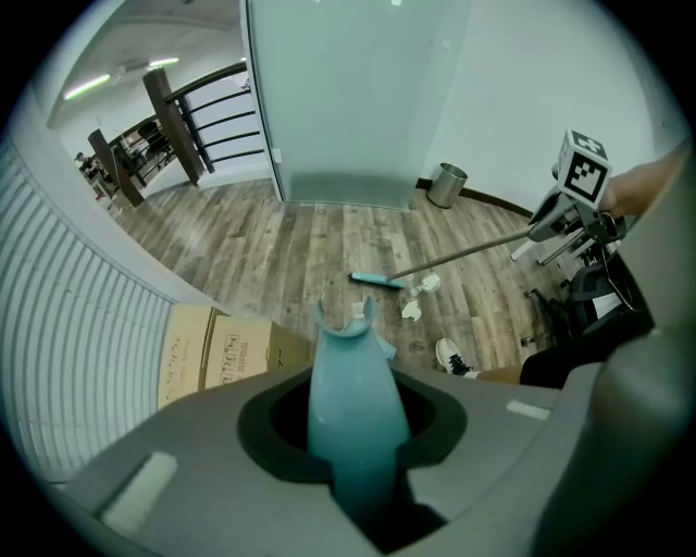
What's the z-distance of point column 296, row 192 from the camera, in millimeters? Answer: About 1012 mm.
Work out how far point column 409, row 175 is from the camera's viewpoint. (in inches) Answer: Depth: 34.0 in.
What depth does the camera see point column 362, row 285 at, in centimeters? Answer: Its depth is about 80.4 cm.
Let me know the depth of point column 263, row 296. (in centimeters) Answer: Point column 263, row 296 sits about 74.9 cm away.
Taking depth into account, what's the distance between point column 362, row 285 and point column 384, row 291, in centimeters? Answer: Straight line: 11.2 cm.
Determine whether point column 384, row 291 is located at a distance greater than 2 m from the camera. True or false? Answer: false
